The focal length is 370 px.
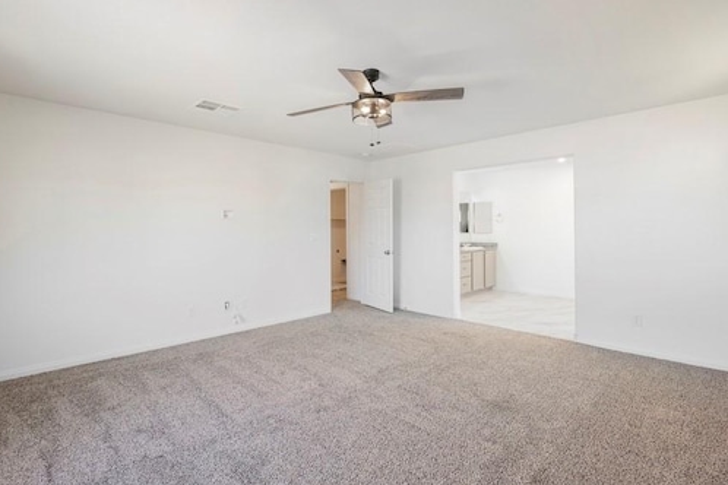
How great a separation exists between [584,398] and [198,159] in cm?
479

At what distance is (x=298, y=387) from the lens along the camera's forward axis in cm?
325

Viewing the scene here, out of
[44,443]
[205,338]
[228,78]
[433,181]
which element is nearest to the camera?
[44,443]

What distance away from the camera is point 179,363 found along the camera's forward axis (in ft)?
12.6

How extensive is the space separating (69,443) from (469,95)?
413 cm

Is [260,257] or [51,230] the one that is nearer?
[51,230]

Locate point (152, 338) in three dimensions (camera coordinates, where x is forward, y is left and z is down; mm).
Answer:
(4254, 2474, 1105)

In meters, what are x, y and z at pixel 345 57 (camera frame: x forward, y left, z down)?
(2.62, 0.14, -1.35)

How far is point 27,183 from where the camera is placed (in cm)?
345

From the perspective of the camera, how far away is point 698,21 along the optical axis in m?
2.23

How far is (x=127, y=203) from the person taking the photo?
13.3ft

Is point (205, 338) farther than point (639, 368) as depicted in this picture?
Yes

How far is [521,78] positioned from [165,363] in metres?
4.36

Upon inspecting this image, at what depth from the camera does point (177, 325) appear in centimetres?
445

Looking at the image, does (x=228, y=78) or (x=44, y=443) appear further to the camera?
(x=228, y=78)

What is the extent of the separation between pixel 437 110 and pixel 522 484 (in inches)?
128

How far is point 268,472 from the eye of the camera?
214 cm

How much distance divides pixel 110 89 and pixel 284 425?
10.7 ft

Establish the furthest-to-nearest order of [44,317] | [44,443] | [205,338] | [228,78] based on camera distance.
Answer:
[205,338]
[44,317]
[228,78]
[44,443]

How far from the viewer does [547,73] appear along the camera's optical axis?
9.78ft

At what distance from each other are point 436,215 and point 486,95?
2.63m

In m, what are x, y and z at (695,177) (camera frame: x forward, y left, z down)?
(3.72, -3.30, -0.66)

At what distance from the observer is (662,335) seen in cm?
396
